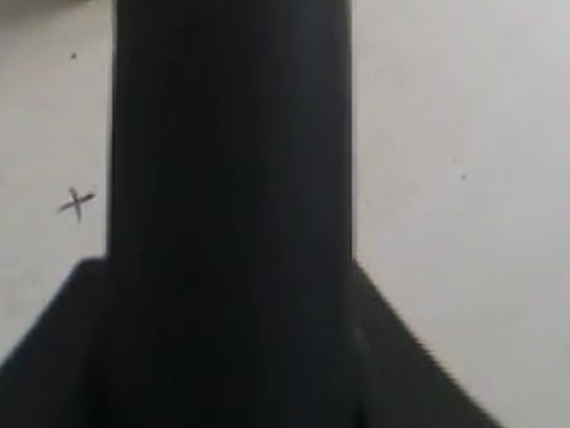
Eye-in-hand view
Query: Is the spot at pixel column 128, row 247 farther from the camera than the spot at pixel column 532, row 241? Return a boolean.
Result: false
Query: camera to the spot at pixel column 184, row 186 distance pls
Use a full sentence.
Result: The photo places the spot at pixel column 184, row 186 at a depth of 0.077 m.
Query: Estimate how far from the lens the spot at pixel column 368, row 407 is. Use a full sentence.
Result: The distance from the camera to the spot at pixel column 368, row 407 is 0.084 m.
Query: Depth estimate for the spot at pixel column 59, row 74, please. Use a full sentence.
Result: The z-distance from the camera to the spot at pixel column 59, row 74 is 0.300 m.
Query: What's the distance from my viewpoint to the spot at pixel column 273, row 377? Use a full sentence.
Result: The spot at pixel column 273, row 377 appears at a camera distance of 0.079 m.
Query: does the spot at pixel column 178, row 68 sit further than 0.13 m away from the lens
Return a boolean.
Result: false
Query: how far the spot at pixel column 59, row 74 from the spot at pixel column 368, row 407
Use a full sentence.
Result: A string stretched from the spot at pixel column 59, row 74 to the spot at pixel column 368, row 407 would measure 0.233 m.
